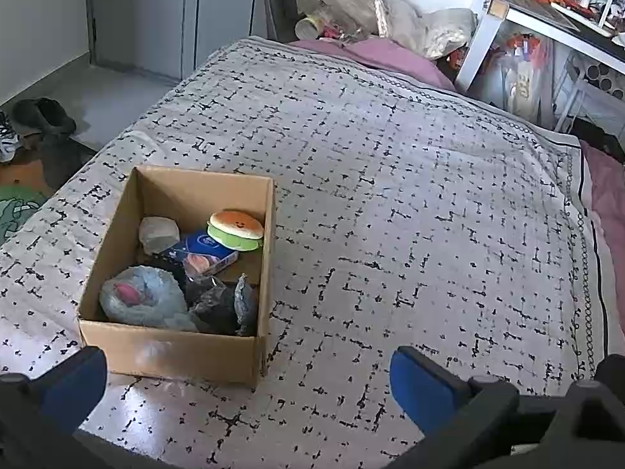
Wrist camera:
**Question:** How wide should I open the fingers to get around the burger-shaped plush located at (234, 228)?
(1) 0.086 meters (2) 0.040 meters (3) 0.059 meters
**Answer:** 2

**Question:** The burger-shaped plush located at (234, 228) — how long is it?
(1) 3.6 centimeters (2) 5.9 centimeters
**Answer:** 2

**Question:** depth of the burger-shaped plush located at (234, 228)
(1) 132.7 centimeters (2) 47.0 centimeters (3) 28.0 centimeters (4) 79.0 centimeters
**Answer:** 2

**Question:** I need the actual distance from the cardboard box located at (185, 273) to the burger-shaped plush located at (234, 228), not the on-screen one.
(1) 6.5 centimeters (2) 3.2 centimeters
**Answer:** 1

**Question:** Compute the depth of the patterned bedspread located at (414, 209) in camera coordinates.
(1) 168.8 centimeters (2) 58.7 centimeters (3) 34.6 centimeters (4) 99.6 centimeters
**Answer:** 2

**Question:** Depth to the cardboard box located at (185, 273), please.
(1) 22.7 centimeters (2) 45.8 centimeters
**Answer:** 2

